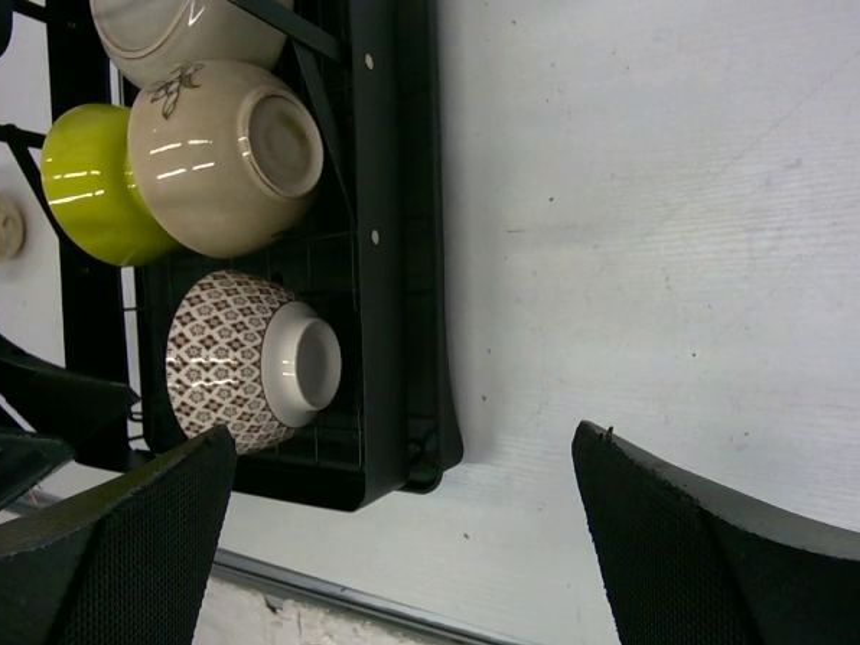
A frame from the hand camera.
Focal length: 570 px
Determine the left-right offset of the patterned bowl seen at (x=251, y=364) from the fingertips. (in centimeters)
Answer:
8.2 centimeters to the left
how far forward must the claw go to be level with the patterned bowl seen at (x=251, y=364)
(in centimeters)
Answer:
10.6 centimeters
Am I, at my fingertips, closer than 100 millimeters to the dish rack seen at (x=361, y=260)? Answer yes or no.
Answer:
no
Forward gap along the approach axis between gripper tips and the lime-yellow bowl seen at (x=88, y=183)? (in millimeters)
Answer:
221 millimeters
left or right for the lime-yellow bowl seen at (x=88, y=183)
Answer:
left
